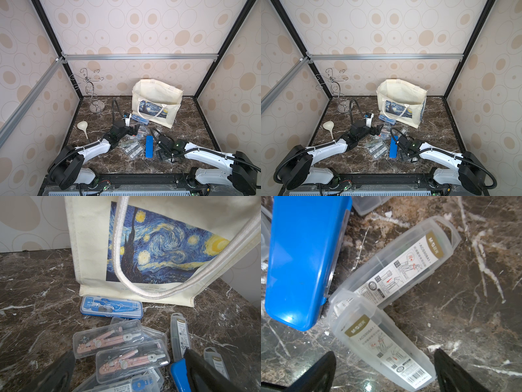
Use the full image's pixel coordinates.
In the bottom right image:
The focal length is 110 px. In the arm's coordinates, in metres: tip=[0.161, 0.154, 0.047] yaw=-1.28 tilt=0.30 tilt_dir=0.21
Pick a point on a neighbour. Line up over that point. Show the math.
Neighbour: at (397, 267)
Spot straight below the gripper: (384, 349)
Gap right in the image ~ 0.012 m
Gap up in the image ~ 0.071 m
Image right, in the arm's axes = (cos(yaw), sin(yaw)) = (cos(-1.28), sin(-1.28)) = (0.287, -0.958)
Image up, in the arm's axes = (-sin(yaw), cos(yaw)) = (0.958, 0.287)
Move = gap right * image right + gap up * image up = 0.012 * (0.287, -0.958) + 0.071 * (0.958, 0.287) = (0.071, 0.009) m
Goal = tip + move = (0.161, 0.154) + (0.071, 0.009) = (0.232, 0.163) m
Distance to move = sqrt(0.071**2 + 0.009**2) = 0.072 m
Lined up before moving (within 0.02 m)? 0.072 >= 0.02, so no
